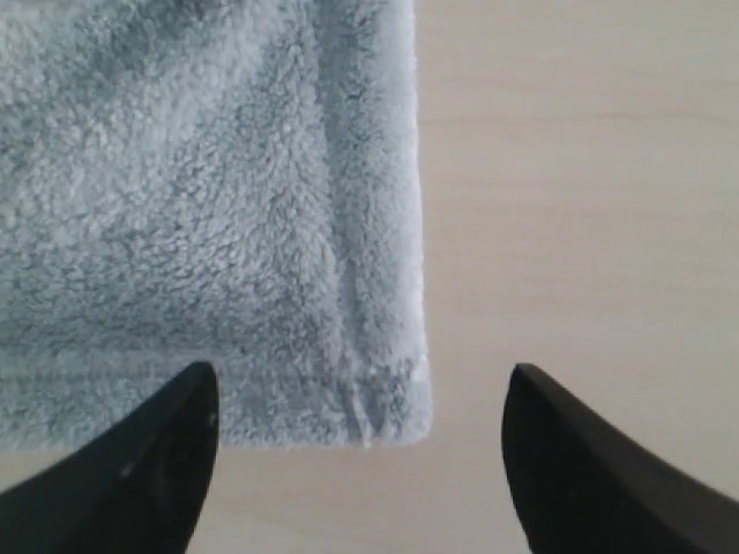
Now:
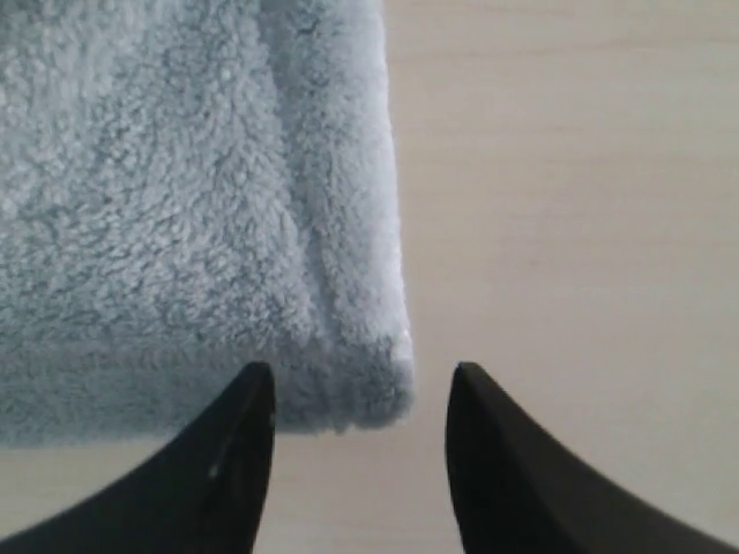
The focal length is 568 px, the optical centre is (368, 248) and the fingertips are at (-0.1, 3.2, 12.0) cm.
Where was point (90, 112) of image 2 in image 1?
[173, 153]
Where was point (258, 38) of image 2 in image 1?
[314, 100]
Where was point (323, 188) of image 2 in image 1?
[361, 225]
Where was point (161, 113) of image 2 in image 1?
[230, 157]
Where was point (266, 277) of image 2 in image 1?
[306, 300]
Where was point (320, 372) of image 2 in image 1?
[347, 388]
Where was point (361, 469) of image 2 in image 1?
[382, 483]
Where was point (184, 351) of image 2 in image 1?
[229, 363]
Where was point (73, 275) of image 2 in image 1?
[141, 290]
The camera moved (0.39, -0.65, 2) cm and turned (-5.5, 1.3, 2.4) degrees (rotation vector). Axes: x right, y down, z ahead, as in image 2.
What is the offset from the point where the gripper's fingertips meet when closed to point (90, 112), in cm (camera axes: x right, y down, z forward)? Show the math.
In image 1: (173, 153)
Lens distortion: small
With the camera's turn undone = (173, 153) rotated by (5.5, -1.3, -2.4) degrees = (149, 104)
Parallax in x = 149 − 90 = 59 px
Pixels from centre = 149 − 368 = -219 px
Depth = (focal length × move right − pixels from centre × move ahead) ÷ parallax = (568 × 0.39 − (-219) × 2) ÷ 59 = (221.52 − (-438)) ÷ 59 = 659.52 ÷ 59 = 11.2 cm
Right of the camera = (x − centre x) × depth ÷ focal length = (90 − 368) × 11.2 ÷ 568 = -5.5 cm
Down from the camera = (y − centre y) × depth ÷ focal length = (112 − 248) × 11.2 ÷ 568 = -2.7 cm
From the fingertips = (right, down, depth) − fingertips = (-5.5, -2.7, 11.2) − (-0.1, 3.2, 12.0) = (-5.4, -5.9, -0.8) cm
Between the fingers? no
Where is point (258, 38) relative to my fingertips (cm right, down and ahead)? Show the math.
In image 1: (314, 100)
Lens distortion: small
With the camera's turn undone = (314, 100) rotated by (5.5, -1.3, -2.4) degrees = (292, 42)
Parallax in x = 292 − 258 = 34 px
Pixels from centre = 292 − 368 = -76 px
Depth = (focal length × move right − pixels from centre × move ahead) ÷ parallax = (568 × 0.39 − (-76) × 2) ÷ 34 = (221.52 − (-152)) ÷ 34 = 373.52 ÷ 34 = 11.0 cm
Right of the camera = (x − centre x) × depth ÷ focal length = (258 − 368) × 11.0 ÷ 568 = -2.1 cm
Down from the camera = (y − centre y) × depth ÷ focal length = (38 − 248) × 11.0 ÷ 568 = -4.1 cm
From the fingertips = (right, down, depth) − fingertips = (-2.1, -4.1, 11.0) − (-0.1, 3.2, 12.0) = (-2.0, -7.3, -1.0) cm
Between the fingers? no
